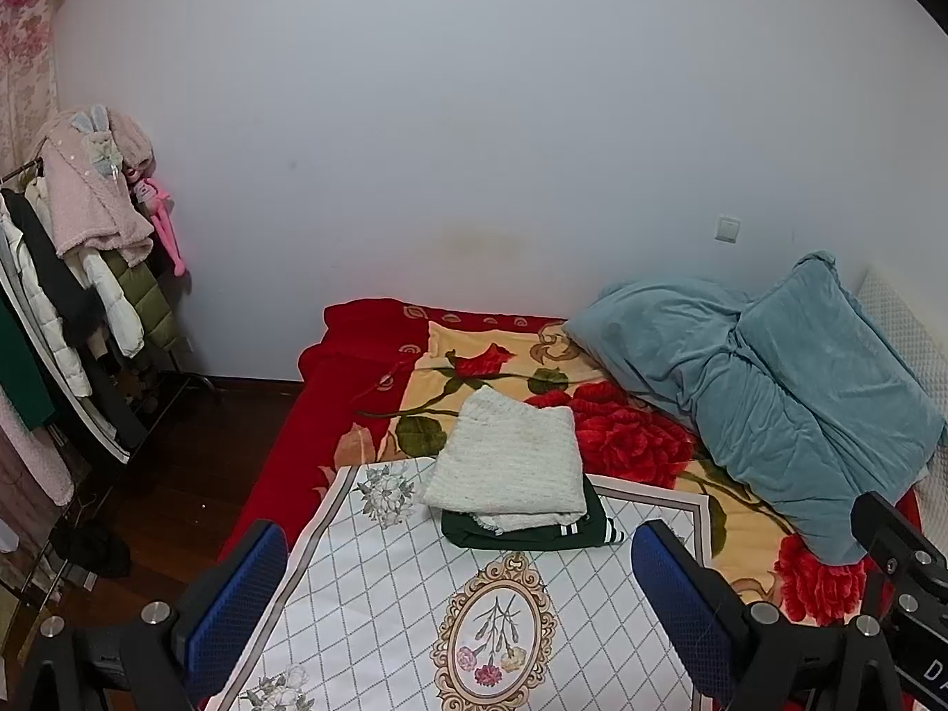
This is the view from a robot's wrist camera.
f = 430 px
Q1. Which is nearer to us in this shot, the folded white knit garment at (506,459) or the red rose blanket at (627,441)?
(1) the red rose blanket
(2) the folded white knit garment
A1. 2

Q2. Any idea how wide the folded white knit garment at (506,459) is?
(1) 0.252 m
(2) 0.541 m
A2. 1

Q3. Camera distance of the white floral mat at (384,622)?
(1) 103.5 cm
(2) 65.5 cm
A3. 2

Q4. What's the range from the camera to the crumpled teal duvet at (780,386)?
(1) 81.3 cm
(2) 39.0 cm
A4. 1

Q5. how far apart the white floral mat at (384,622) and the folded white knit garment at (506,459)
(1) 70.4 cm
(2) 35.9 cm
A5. 2

